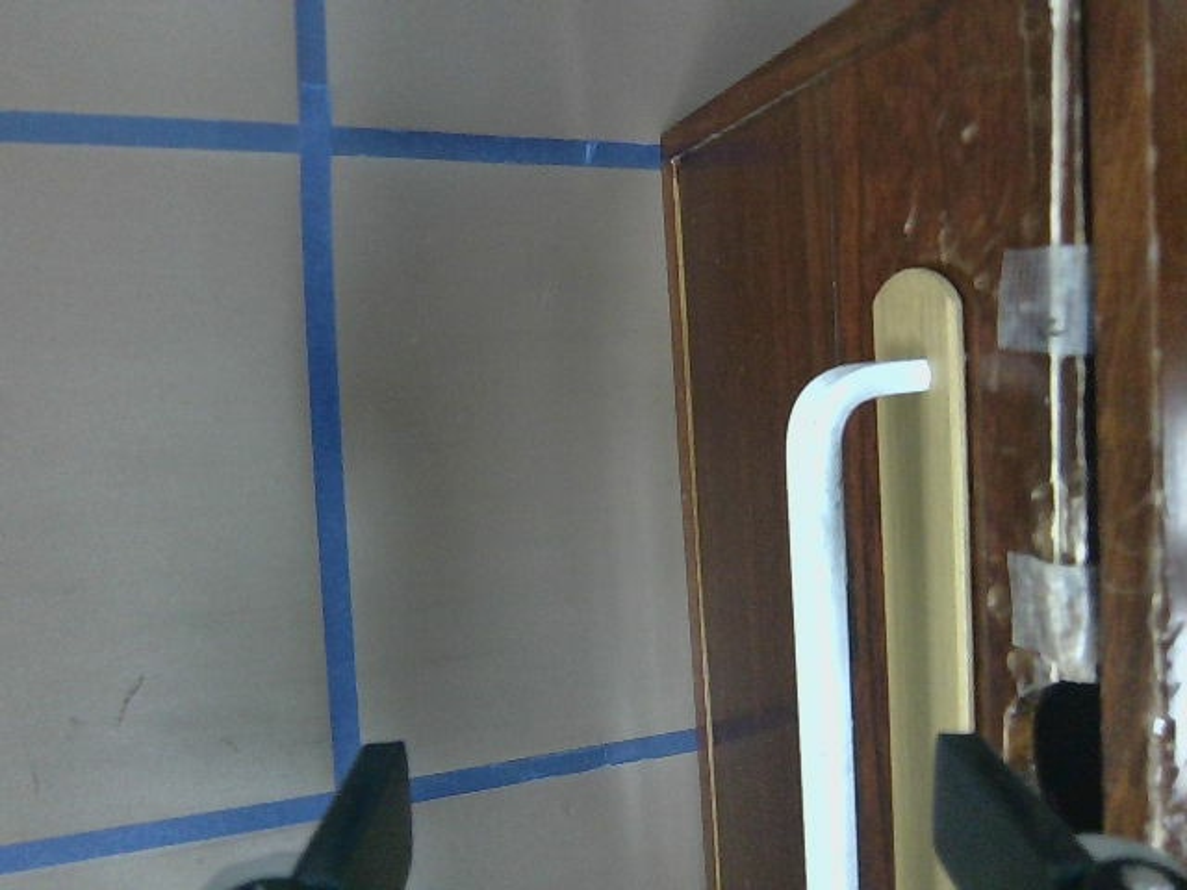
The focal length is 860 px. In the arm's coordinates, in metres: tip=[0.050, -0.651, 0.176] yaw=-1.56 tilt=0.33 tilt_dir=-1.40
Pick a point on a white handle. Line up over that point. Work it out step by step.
White handle: pixel (826, 403)
Spot straight below the gripper: (484, 574)
Error right in the image ≈ 0.050 m
Error up in the image ≈ 0.064 m
Image right, in the arm's axes = (cos(yaw), sin(yaw)) = (cos(-1.56), sin(-1.56)) = (0.011, -1.000)
Image up, in the arm's axes = (-sin(yaw), cos(yaw)) = (1.000, 0.011)
Move = error right × image right + error up × image up = 0.050 × (0.011, -1.000) + 0.064 × (1.000, 0.011) = (0.065, -0.049) m
Target = tip + move = (0.050, -0.651) + (0.065, -0.049) = (0.115, -0.700) m
Distance to move = √(0.065² + (-0.049)²) = 0.081 m
Lined up to begin with (within 0.02 m)? 0.081 ≥ 0.02, so no
